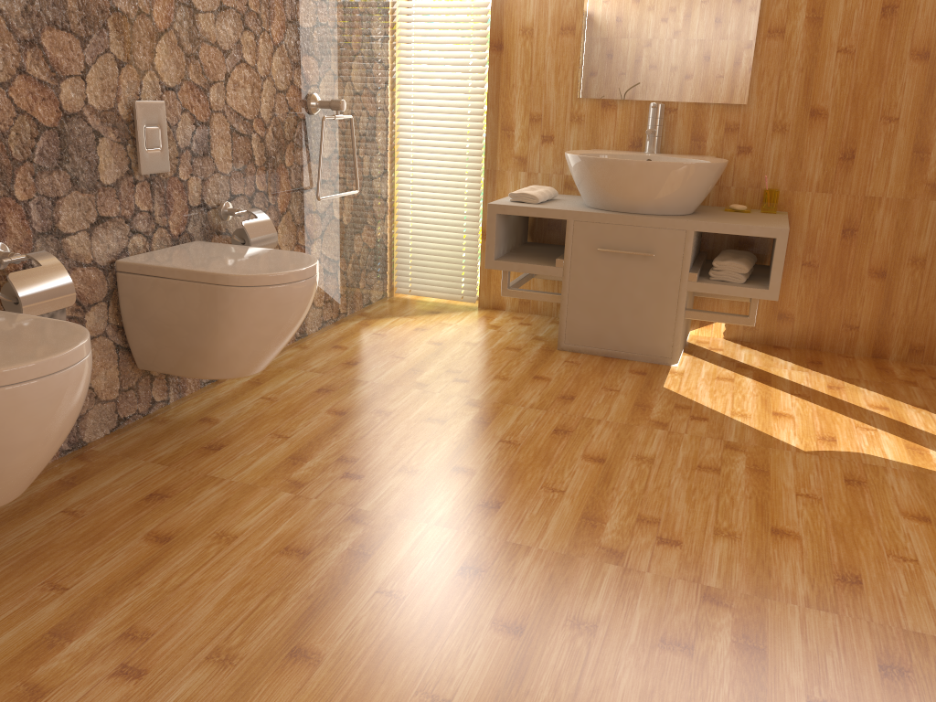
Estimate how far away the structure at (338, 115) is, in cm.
313.8
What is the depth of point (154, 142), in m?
2.31
